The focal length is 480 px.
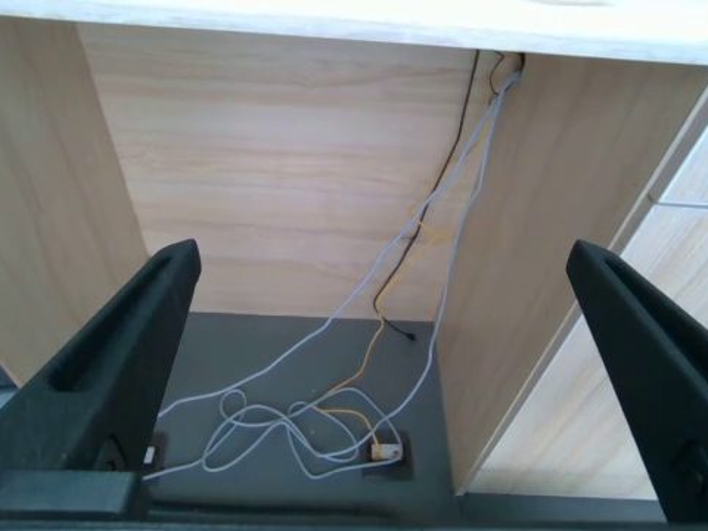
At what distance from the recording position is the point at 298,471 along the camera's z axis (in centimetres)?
108.7

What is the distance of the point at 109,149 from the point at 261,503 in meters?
0.79

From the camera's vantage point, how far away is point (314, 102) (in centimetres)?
92.3

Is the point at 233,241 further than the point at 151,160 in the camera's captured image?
Yes

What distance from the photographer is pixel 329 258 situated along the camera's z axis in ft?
3.97

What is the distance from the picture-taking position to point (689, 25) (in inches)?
14.60

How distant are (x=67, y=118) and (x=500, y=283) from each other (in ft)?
2.56

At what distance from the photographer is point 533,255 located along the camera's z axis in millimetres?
739

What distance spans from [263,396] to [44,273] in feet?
1.91

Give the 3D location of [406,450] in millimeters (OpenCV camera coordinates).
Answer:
(119, 422, 1124)

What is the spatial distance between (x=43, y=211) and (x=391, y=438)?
83.1cm

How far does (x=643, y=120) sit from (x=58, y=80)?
83.0 centimetres

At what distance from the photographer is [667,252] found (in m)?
0.49

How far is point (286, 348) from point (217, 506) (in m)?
0.40

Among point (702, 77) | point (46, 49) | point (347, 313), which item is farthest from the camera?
point (347, 313)

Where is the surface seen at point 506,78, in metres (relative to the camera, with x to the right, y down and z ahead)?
(0.263, -0.320, 0.862)

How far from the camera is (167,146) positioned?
1.00 meters

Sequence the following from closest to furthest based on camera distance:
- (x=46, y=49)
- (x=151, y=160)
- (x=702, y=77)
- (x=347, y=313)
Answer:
1. (x=702, y=77)
2. (x=46, y=49)
3. (x=151, y=160)
4. (x=347, y=313)

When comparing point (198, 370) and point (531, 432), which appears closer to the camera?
point (531, 432)

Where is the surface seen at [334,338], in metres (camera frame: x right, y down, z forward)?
(-0.052, 0.194, 1.307)

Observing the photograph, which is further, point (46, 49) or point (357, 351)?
point (357, 351)

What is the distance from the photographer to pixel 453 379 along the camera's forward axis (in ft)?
3.69

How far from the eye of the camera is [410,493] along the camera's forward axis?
1067 mm
